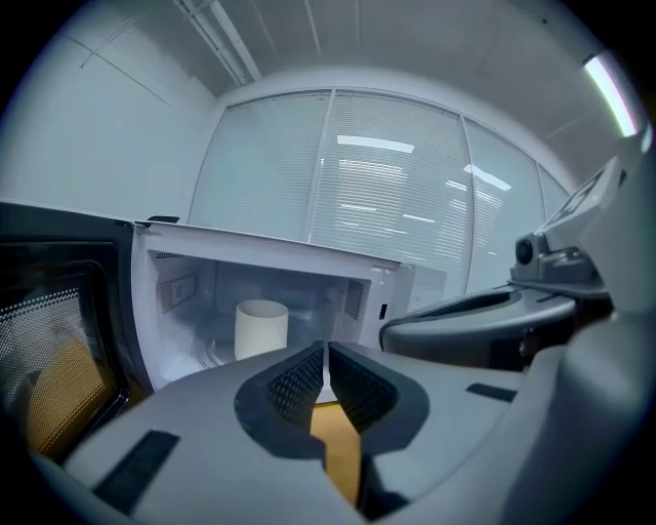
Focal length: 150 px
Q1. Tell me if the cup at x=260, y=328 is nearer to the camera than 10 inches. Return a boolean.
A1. True

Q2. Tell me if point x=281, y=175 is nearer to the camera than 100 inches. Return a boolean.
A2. True

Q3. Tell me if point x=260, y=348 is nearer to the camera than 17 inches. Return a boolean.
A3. True

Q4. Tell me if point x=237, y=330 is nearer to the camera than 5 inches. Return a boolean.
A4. False

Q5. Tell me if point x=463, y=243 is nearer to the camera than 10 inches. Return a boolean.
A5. False

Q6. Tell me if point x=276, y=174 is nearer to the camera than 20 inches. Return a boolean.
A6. False

